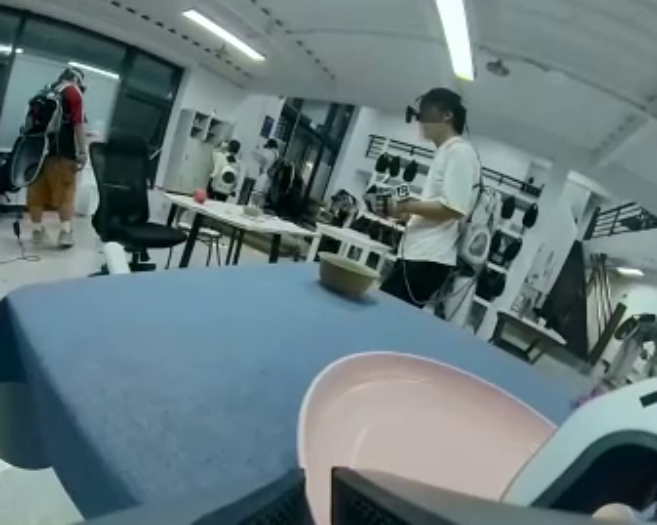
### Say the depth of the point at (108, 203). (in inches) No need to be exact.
65 in

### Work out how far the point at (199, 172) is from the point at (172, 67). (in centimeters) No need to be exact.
176 cm

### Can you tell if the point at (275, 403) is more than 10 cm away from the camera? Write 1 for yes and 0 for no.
1

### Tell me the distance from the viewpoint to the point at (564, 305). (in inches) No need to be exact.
157 in

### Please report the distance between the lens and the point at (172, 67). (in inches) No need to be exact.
157 in

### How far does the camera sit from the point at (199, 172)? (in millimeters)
4440 mm

